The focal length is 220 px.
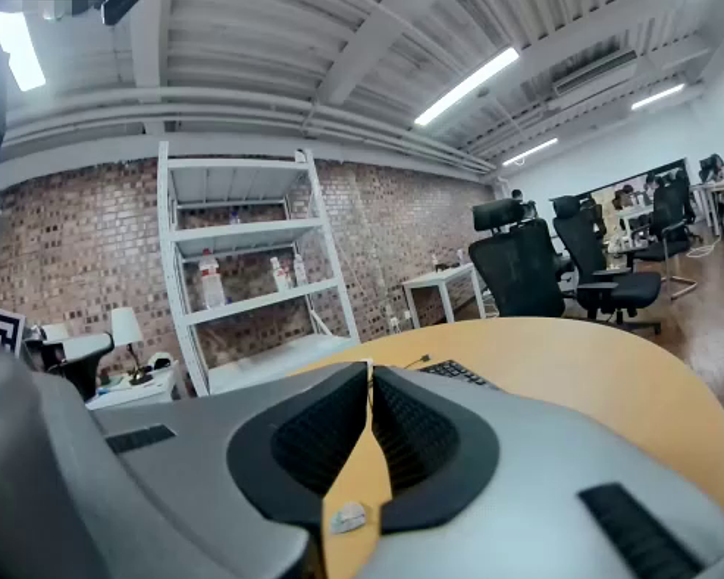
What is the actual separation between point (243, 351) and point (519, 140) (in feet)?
16.67

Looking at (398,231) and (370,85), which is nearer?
(370,85)

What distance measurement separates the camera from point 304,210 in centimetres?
199.4

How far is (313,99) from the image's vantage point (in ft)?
5.71

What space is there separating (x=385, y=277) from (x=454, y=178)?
263.5cm

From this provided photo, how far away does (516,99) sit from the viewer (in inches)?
81.24

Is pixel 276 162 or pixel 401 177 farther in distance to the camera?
pixel 401 177

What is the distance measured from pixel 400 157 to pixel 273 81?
1902 mm

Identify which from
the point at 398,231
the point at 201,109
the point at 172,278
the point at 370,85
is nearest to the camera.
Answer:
the point at 172,278

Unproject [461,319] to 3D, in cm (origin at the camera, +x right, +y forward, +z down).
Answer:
(129.6, 276.3, 41.7)

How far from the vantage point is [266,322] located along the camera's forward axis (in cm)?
173.5

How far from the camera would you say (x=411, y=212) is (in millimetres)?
2824

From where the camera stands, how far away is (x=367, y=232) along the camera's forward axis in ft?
7.85

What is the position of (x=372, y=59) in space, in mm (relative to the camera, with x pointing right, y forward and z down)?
(48, 1195, -1766)

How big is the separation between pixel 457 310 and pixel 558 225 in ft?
6.80

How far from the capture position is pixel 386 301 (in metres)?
2.45

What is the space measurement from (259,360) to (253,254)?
820 millimetres

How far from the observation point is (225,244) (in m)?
1.33

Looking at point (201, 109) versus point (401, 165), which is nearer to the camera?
point (201, 109)

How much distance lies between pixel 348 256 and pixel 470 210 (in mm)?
2927

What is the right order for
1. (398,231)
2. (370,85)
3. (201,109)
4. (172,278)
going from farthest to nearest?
(398,231) → (370,85) → (201,109) → (172,278)

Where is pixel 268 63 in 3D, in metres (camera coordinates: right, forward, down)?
(-0.829, 1.227, -1.818)

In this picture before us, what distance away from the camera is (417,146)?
250.6cm
